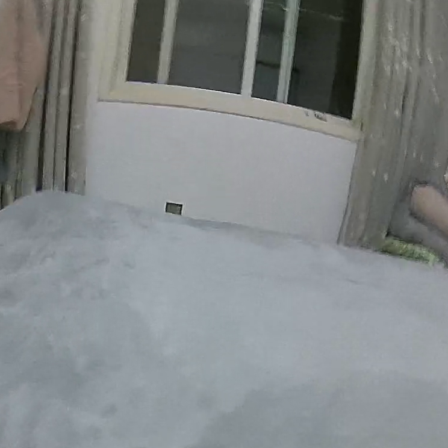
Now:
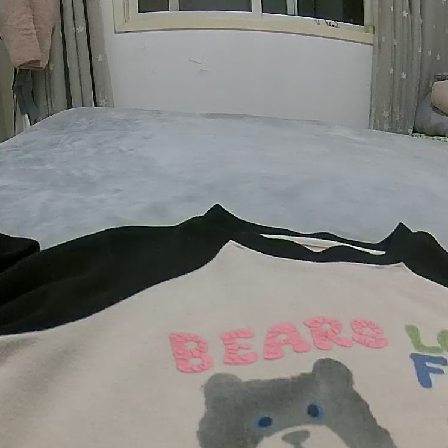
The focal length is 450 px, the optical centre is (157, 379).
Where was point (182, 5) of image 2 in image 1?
[171, 77]
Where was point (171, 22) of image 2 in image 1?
[158, 96]
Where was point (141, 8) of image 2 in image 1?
[129, 76]
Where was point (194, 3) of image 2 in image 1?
[182, 71]
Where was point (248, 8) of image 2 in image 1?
[238, 89]
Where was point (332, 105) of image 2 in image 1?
[307, 201]
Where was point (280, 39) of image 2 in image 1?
[266, 127]
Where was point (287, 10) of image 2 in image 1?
[277, 94]
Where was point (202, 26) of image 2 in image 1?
[188, 104]
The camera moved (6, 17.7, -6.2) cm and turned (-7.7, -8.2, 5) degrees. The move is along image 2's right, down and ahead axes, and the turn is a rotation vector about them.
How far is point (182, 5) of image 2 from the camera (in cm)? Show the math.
Same point in image 1: (171, 77)
Lens distortion: too large to triangulate
Depth ~ 184.0 cm
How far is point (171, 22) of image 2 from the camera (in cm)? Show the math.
Same point in image 1: (158, 96)
Lens distortion: too large to triangulate
Depth ~ 182.5 cm
